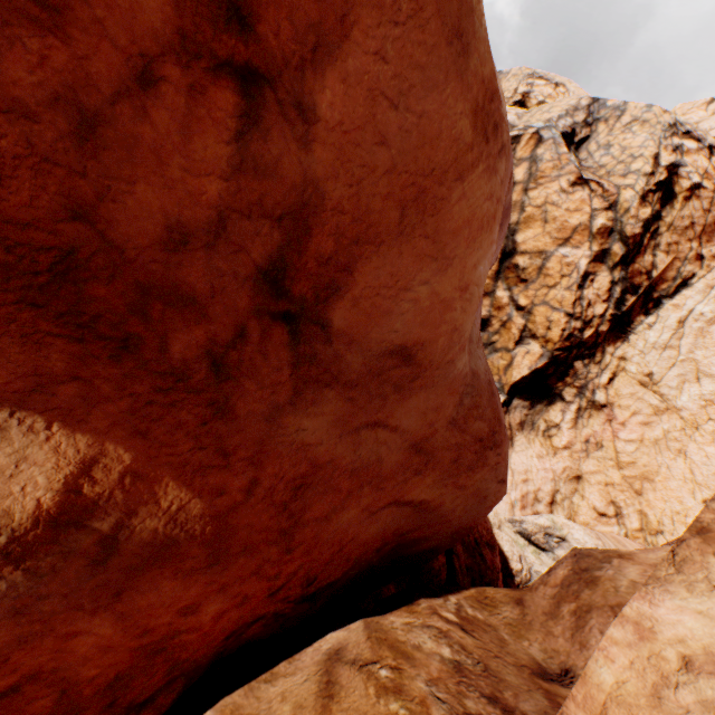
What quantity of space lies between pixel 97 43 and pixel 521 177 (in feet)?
77.1

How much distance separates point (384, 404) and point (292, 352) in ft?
4.41

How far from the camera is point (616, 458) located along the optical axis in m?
20.1

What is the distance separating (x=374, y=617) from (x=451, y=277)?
13.2 ft

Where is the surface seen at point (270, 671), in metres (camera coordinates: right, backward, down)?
(-0.88, -3.64, 3.20)

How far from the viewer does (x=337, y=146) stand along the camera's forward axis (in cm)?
236

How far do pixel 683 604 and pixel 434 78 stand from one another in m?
3.20

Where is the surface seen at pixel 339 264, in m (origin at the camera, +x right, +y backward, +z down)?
(-0.15, -2.87, -0.75)

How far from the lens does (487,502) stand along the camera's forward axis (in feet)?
20.3

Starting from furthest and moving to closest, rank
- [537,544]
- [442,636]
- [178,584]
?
1. [537,544]
2. [442,636]
3. [178,584]

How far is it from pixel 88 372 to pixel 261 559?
2247 millimetres

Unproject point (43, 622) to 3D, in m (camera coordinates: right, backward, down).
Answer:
(-2.02, -2.29, 1.70)

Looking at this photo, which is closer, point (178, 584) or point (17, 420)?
point (17, 420)

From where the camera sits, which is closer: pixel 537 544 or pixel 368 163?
pixel 368 163

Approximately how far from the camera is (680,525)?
1884 centimetres

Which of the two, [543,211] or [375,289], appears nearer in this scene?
[375,289]

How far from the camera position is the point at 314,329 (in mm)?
3045

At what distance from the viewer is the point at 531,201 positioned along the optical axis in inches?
798

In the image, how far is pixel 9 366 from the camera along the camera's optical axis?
6.45 ft

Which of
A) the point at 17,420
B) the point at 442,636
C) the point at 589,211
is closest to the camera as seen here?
the point at 17,420

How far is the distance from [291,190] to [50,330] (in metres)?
1.65

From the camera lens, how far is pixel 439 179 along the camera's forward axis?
292 cm

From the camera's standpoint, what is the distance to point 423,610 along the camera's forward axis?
14.3ft
